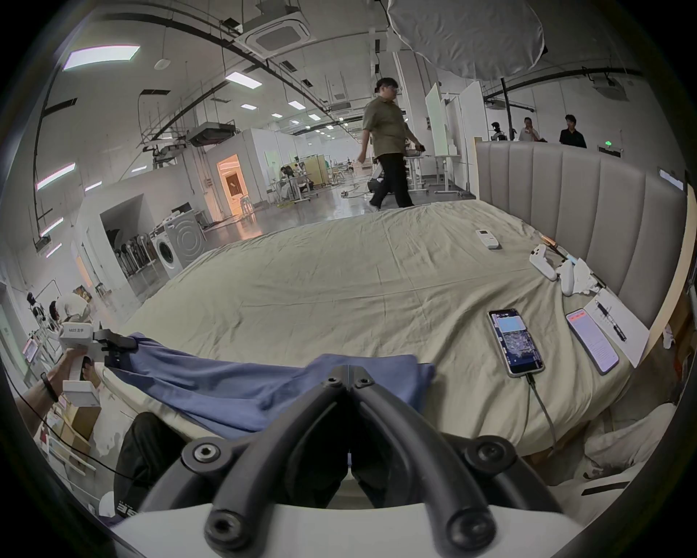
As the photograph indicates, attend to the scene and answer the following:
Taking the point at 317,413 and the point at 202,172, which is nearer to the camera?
the point at 317,413

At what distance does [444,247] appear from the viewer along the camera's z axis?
0.611 metres

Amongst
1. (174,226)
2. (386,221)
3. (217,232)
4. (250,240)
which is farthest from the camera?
(217,232)

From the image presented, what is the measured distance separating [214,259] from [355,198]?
11.802ft

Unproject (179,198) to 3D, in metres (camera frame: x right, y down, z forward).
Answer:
(-6.151, -2.914, 5.452)

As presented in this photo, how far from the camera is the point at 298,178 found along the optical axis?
6.207 metres

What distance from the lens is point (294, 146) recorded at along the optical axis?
256.63 inches

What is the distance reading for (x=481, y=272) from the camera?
1.528 ft

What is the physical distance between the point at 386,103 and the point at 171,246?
3.196m

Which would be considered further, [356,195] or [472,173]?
[356,195]

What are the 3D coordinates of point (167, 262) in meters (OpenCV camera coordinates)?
(-2.577, -0.242, 2.181)

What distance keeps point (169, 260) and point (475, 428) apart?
3.348m

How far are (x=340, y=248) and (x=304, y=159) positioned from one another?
276.91 inches

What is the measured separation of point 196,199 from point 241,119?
3369mm

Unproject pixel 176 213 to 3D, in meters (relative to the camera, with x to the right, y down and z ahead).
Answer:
(-2.478, -0.949, 2.179)

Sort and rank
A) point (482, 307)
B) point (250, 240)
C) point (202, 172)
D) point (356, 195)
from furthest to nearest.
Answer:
point (202, 172), point (356, 195), point (250, 240), point (482, 307)

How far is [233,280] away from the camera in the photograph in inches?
28.67

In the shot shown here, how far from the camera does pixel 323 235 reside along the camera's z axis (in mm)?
946

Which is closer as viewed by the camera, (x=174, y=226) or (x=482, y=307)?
(x=482, y=307)

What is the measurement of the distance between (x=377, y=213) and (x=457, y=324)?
86.9cm

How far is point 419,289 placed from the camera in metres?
0.468

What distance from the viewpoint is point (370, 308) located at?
45.0cm

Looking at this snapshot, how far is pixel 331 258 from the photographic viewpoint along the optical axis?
703mm
